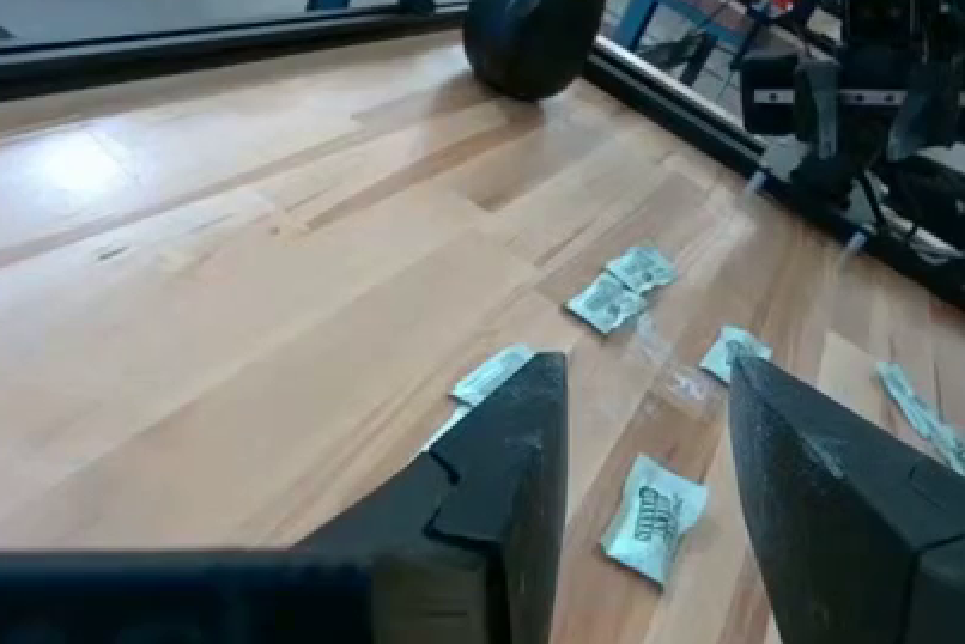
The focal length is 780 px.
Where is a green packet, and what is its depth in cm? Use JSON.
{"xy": [664, 499], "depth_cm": 33.2}
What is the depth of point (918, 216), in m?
0.775
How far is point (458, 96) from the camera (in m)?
0.584
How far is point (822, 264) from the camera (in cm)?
64.7
